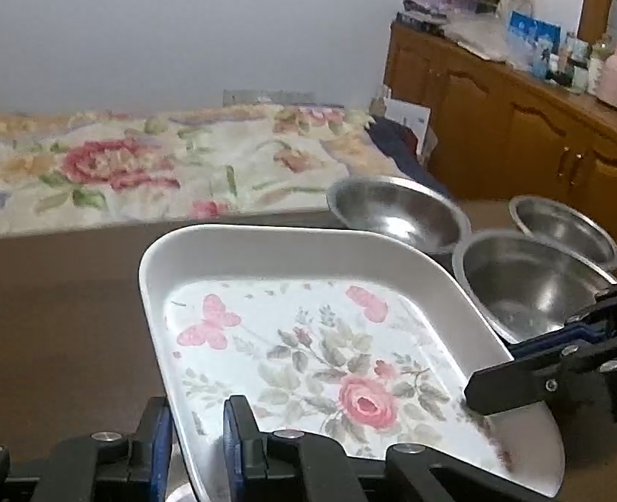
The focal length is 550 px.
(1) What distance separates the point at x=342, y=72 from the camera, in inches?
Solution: It's roughly 90.5 inches from the lens.
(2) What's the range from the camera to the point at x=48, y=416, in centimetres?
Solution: Its depth is about 26.3 centimetres.
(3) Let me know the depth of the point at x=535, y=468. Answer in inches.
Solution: About 6.9 inches from the camera.
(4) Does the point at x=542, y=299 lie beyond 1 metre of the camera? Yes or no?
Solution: no
